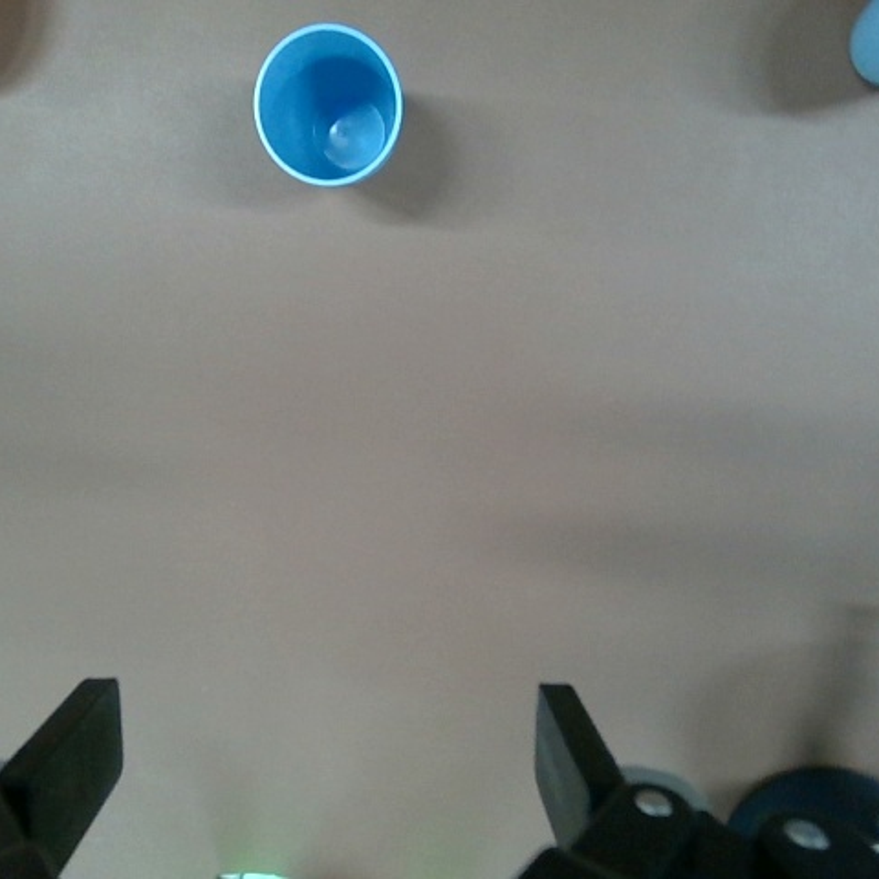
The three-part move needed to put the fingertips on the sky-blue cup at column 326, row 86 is 20 mm left, 246 mm up and 301 mm forward.
